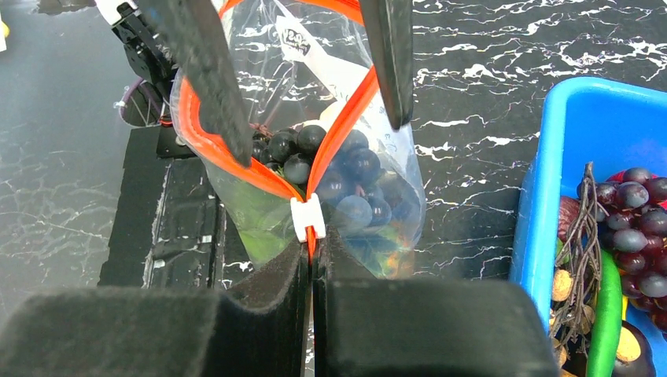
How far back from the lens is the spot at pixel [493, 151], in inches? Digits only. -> 17
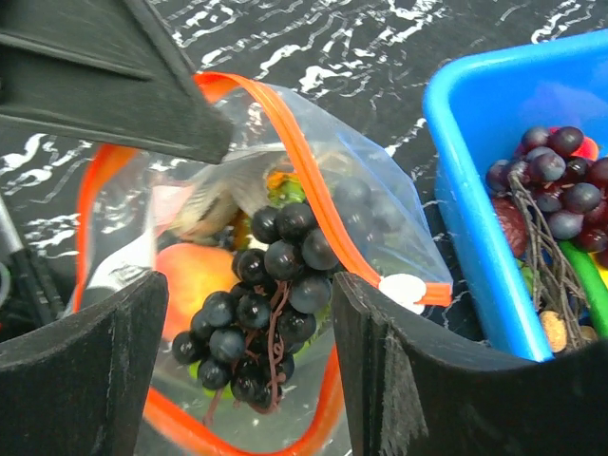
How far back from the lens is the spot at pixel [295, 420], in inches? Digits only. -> 13
